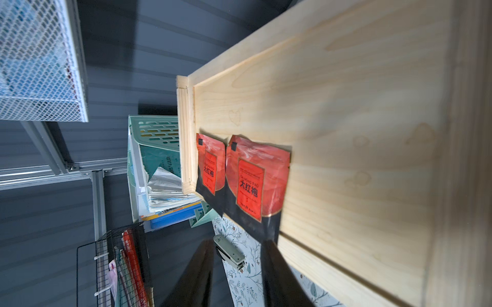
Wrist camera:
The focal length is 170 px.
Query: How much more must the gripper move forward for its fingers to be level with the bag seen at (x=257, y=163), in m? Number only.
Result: 0.07
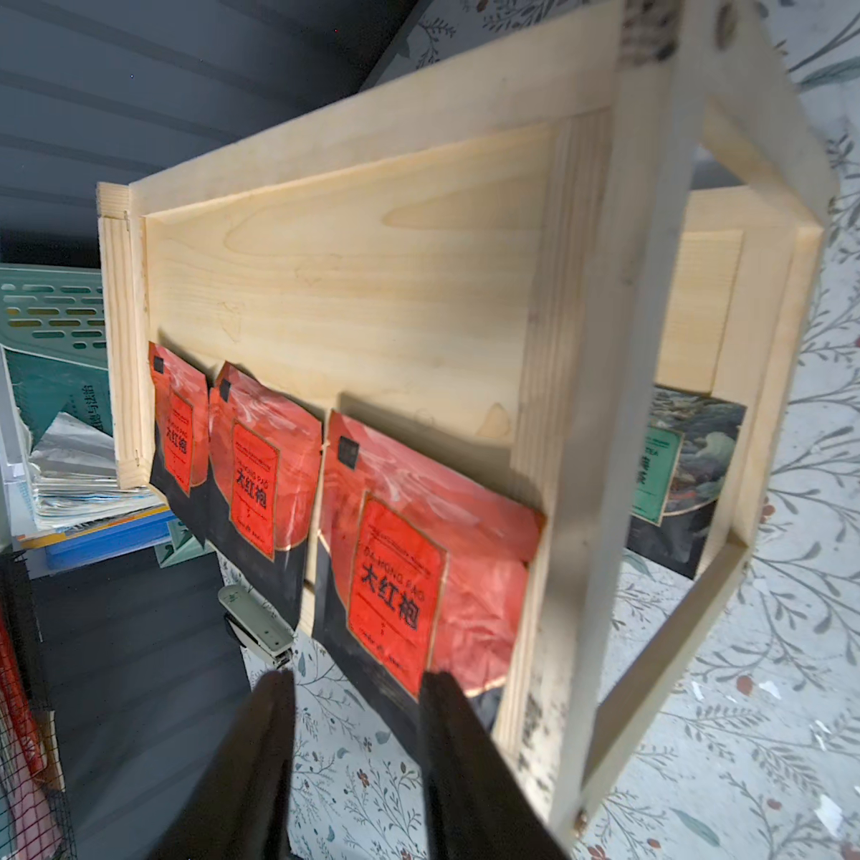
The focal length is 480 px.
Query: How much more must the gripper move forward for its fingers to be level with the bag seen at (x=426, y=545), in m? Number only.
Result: 0.04
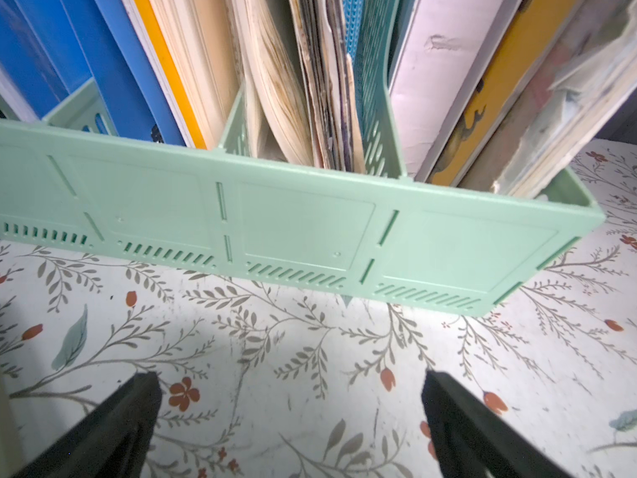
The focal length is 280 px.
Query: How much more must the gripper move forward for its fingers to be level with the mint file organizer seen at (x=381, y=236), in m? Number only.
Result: 0.06
